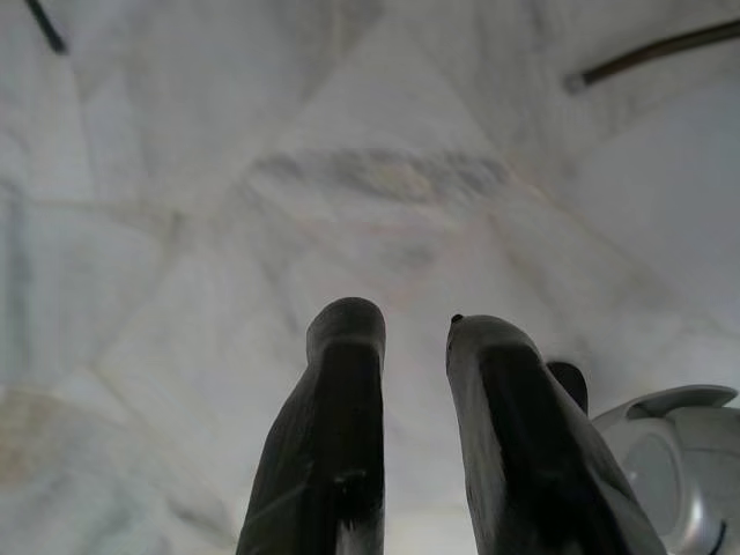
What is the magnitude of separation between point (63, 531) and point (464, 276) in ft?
2.592

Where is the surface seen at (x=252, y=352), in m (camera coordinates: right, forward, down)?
(-0.188, 0.733, 0.117)

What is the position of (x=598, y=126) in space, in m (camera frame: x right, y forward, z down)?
(0.326, 0.687, -0.218)

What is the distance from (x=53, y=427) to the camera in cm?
81.7

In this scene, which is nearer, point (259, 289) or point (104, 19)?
point (259, 289)

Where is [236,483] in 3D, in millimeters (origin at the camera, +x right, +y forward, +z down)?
(-209, 716, 315)

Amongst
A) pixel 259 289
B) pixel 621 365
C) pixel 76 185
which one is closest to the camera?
pixel 621 365

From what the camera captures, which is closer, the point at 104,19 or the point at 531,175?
the point at 531,175

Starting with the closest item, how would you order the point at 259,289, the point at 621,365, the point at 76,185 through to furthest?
the point at 621,365 → the point at 259,289 → the point at 76,185

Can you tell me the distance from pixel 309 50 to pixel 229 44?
15.0 centimetres

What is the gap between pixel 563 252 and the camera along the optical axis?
0.669 metres

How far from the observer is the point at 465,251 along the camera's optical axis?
0.692 m

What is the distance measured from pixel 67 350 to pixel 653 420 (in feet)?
2.909

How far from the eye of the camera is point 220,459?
729 mm

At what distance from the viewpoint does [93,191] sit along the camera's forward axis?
0.842 meters

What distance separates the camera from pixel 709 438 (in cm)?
25.4

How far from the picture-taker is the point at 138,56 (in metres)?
0.864

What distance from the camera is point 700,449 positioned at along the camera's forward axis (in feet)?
0.827

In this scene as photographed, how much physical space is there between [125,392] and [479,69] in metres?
0.780

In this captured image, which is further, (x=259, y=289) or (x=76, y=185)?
(x=76, y=185)

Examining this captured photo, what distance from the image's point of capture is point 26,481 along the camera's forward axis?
81.7 cm

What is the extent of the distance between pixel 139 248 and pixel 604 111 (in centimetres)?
77.5

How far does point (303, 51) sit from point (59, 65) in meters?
0.468
